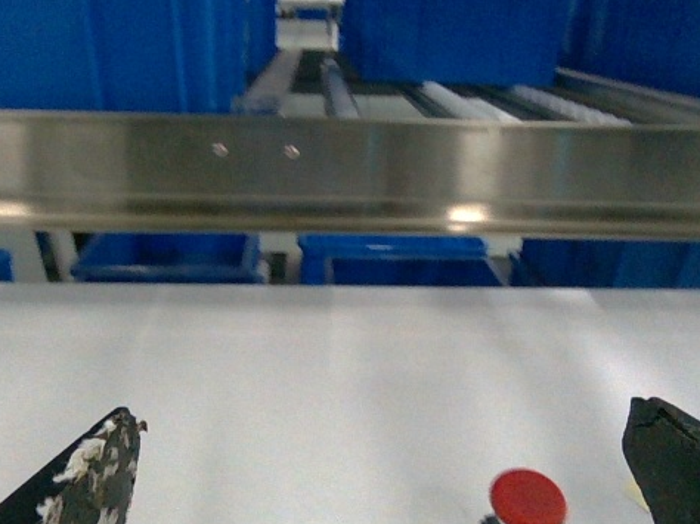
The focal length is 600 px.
how much further does the gripper need to advance to be level with the red button at 523,521
Use metres.
0.118 m
To center the gripper's aim on the red button at 523,521, which vertical direction in the camera picture?
down
Lateral shift needed to align the end effector with the red button at 523,521 (metres)?
right by 0.081 m
